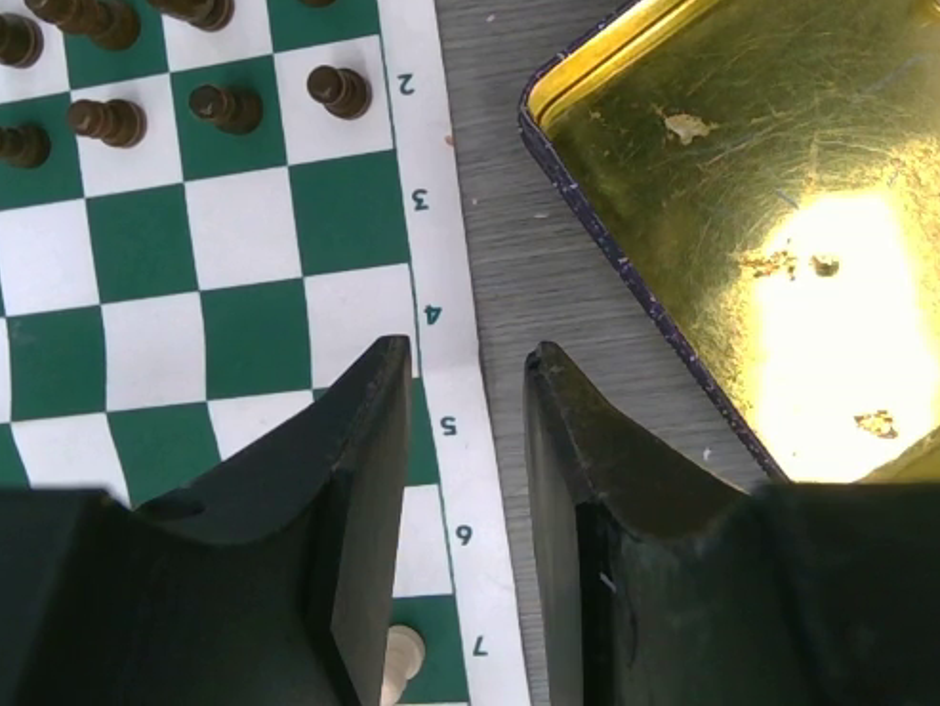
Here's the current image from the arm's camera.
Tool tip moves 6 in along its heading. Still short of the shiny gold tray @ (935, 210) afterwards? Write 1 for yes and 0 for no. 0
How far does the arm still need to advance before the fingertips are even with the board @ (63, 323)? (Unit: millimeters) About 84 mm along the axis.
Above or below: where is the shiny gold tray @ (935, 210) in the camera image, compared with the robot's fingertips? The shiny gold tray @ (935, 210) appears above the robot's fingertips in the camera image.
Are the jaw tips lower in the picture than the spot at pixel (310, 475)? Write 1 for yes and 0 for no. 0.
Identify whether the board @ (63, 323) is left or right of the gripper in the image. Left for the board @ (63, 323).
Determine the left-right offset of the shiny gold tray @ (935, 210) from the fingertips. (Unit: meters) Probably 0.137 m to the right.
